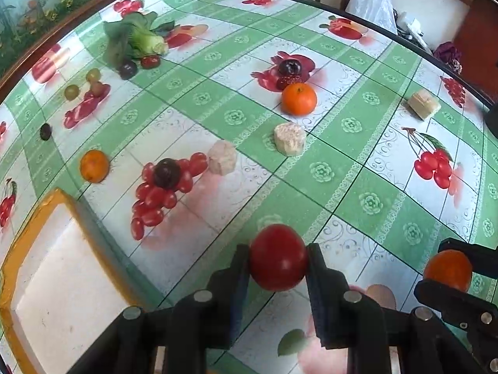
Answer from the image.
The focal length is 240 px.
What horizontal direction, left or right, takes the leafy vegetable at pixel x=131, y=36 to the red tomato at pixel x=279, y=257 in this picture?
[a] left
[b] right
b
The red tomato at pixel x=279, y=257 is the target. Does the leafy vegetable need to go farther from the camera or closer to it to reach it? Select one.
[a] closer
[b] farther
a
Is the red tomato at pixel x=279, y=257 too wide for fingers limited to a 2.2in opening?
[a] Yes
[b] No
b
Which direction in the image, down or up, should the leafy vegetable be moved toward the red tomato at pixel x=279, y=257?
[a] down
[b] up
a
